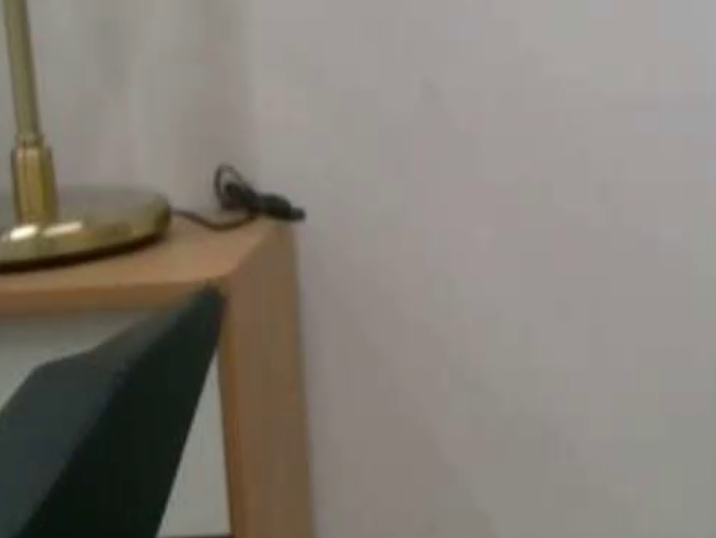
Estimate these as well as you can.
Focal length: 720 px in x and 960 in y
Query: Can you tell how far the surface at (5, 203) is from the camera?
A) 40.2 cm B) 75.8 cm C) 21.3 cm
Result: B
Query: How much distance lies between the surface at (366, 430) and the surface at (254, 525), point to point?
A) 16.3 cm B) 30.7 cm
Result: B
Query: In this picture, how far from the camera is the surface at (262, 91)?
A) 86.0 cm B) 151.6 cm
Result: A
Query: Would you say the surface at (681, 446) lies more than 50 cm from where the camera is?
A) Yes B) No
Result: A
